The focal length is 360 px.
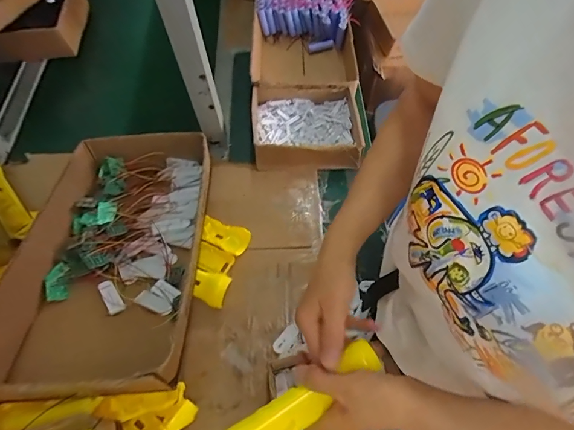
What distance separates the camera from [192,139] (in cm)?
65.2

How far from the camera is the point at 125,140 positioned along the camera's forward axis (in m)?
0.65

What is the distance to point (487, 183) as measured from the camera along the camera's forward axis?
0.705 ft

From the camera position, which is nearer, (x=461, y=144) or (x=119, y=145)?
(x=461, y=144)

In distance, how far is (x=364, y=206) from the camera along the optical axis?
40.7 centimetres

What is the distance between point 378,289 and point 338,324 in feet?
0.45

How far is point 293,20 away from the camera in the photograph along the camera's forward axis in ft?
2.81

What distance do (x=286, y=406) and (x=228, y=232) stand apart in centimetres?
34.5

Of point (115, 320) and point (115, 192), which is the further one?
point (115, 192)

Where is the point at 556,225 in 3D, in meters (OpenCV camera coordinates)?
(0.146, 0.006, 0.186)

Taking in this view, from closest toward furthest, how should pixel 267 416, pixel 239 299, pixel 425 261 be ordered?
pixel 425 261
pixel 267 416
pixel 239 299

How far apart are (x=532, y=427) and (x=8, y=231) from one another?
76.3 cm

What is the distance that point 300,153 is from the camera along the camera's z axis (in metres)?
0.68

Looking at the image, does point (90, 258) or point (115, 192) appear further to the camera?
point (115, 192)

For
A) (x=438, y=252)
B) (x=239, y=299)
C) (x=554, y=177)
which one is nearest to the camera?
(x=554, y=177)

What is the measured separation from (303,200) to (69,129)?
0.70m

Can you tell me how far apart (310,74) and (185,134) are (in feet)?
1.11

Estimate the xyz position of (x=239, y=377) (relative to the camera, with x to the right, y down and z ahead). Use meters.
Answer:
(-0.068, 0.239, 0.534)

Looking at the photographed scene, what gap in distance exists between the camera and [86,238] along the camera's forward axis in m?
0.56

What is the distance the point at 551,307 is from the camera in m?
0.18

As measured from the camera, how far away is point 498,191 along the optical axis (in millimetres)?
211

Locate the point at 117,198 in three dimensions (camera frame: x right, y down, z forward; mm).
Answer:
(-280, -27, 628)

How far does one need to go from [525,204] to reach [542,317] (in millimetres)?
63
